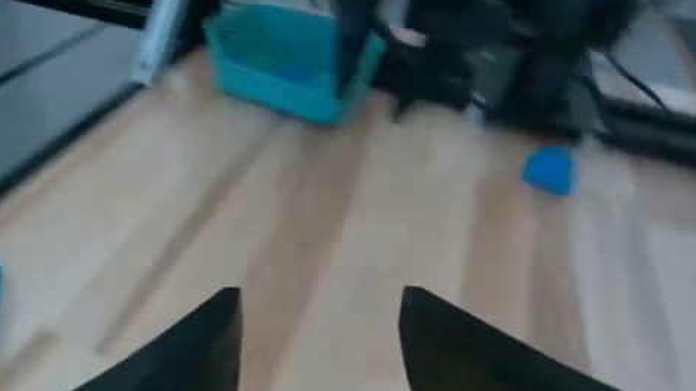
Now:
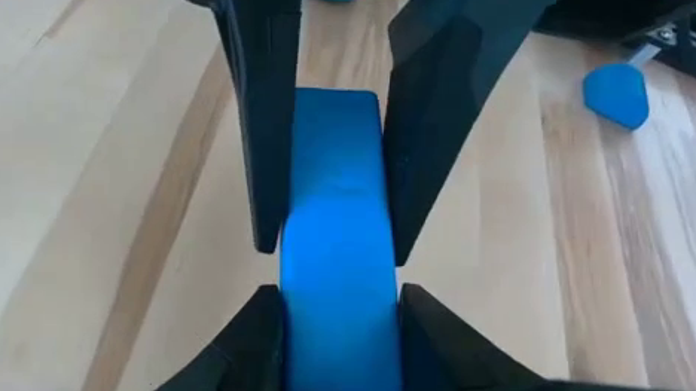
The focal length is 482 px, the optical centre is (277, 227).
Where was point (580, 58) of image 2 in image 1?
[527, 149]
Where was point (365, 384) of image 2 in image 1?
moved
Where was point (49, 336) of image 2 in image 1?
[127, 284]
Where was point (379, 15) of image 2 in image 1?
[357, 138]
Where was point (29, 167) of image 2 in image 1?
[133, 215]
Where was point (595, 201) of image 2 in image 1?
[512, 242]
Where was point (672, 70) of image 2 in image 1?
[629, 157]
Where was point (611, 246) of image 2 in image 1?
[518, 269]
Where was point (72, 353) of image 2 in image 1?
[135, 291]
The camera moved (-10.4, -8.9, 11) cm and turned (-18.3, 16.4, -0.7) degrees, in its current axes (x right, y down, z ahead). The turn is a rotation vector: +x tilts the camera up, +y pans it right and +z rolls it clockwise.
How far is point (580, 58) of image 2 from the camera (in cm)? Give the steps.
Match in image 1: (527, 149)
Lens distortion: small
Corrected for the turn = (527, 149) rotated by (18.3, -16.4, 0.7) degrees = (388, -4)
Disparity in x = 388 − 580 = -192 px
Pixels from centre = 388 − 277 = 111 px
Depth = (focal length × move right − pixels from centre × move ahead) ÷ disparity = (482 × (-10.4) − 111 × 11) ÷ (-192) = (-5012.8 − 1221) ÷ (-192) = -6233.8 ÷ (-192) = 32.5 cm
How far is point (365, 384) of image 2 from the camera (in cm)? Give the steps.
Match in image 1: it moved, so can't triangulate
Depth by eye ≈ 8.2 cm
